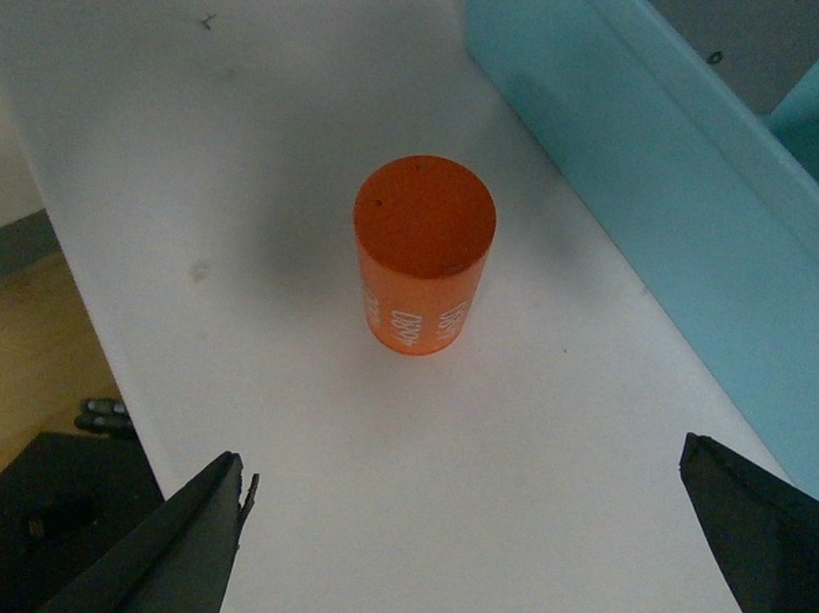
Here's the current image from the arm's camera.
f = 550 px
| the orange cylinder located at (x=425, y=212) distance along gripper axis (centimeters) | 9 |
